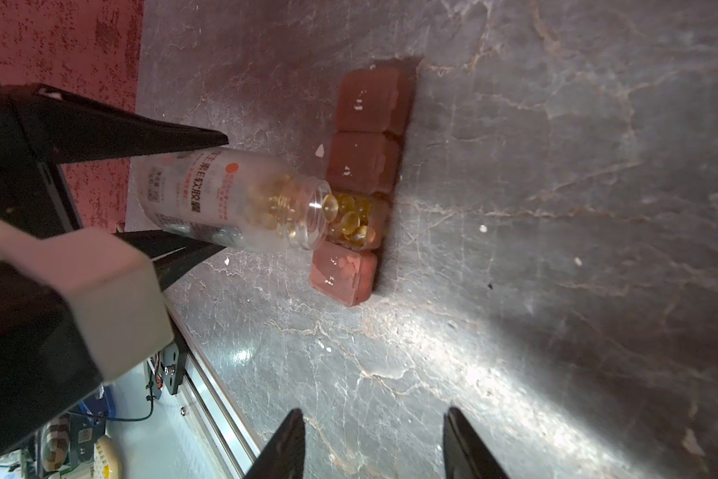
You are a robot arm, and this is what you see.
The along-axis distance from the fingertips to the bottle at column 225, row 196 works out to 7.8 cm.
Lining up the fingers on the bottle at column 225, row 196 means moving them 6.7 cm to the left and 4.8 cm up.
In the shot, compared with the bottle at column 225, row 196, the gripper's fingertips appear lower.
